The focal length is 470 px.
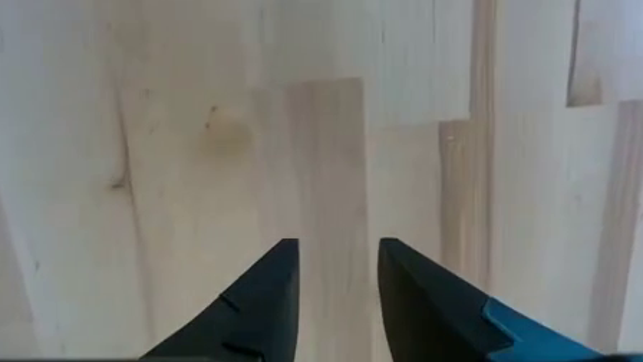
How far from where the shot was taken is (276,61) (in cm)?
16.8

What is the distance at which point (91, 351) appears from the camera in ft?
0.60

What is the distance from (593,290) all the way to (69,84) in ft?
0.80

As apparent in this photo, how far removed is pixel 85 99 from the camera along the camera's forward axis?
158mm

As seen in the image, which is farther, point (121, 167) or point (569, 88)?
point (569, 88)

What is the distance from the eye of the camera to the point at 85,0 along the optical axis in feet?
0.49

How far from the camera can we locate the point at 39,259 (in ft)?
0.55

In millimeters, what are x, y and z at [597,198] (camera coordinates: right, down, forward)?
(125, 8, 214)

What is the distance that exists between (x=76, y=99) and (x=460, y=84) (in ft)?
0.46

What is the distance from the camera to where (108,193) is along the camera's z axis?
0.17 meters

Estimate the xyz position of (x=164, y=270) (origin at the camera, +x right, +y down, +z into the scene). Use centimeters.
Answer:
(-6.1, 3.5, 18.0)

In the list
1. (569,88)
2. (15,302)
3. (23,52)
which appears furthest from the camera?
(569,88)

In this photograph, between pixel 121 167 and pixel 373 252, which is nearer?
pixel 121 167

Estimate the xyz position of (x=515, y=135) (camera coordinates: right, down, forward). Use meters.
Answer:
(0.080, -0.019, 0.197)

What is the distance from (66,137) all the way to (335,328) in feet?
0.43

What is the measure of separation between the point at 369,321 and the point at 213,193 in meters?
0.09

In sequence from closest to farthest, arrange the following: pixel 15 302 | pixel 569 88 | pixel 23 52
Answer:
pixel 23 52 < pixel 15 302 < pixel 569 88

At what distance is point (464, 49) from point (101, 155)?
14.1cm

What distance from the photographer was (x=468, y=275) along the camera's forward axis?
0.691ft

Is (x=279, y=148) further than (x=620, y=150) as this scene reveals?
No

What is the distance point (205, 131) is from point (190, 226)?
0.04 m

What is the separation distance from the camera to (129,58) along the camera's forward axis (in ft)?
0.52

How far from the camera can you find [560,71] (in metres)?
0.19
